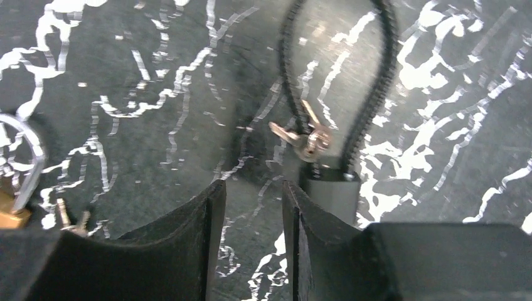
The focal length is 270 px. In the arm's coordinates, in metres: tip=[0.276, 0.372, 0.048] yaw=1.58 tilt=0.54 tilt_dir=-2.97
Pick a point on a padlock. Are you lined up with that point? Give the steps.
Padlock: pixel (15, 214)
Going straight down, the gripper lands at: (258, 164)
Offset right in the image ~ -0.175 m
Offset up in the image ~ -0.040 m
Image right, in the arm's axes = (cos(yaw), sin(yaw)) = (cos(1.58), sin(1.58)) = (-0.009, 1.000)
Image up, in the arm's axes = (-sin(yaw), cos(yaw)) = (-1.000, -0.009)
Move = offset right * image right + offset up * image up = -0.175 * (-0.009, 1.000) + (-0.040) * (-1.000, -0.009) = (0.042, -0.175) m
Target = tip + move = (0.276, 0.372) + (0.042, -0.175) = (0.318, 0.197) m
Length of the move = sqrt(0.042**2 + (-0.175)**2) = 0.180 m
Lined up (within 0.02 m)? 0.180 >= 0.02, so no
